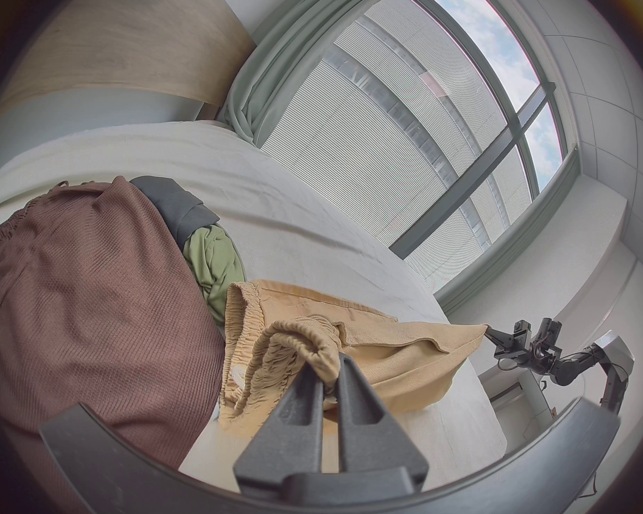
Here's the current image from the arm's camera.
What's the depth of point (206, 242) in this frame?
0.206 m.
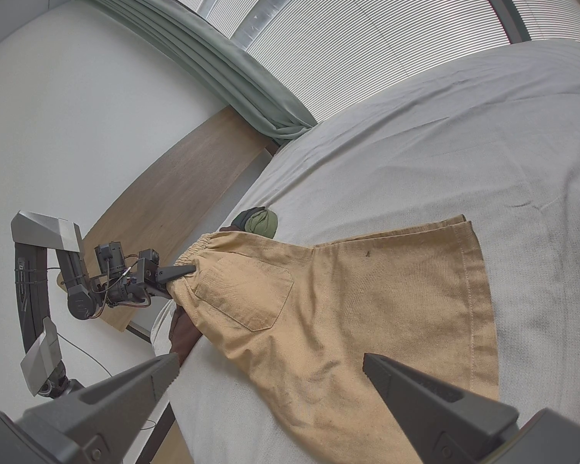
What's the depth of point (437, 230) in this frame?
0.201 m.
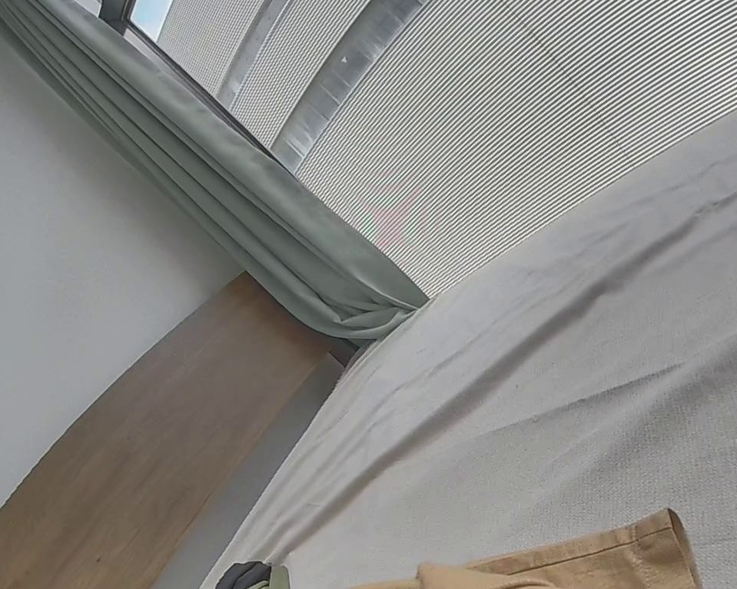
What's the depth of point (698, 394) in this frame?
0.193 m.
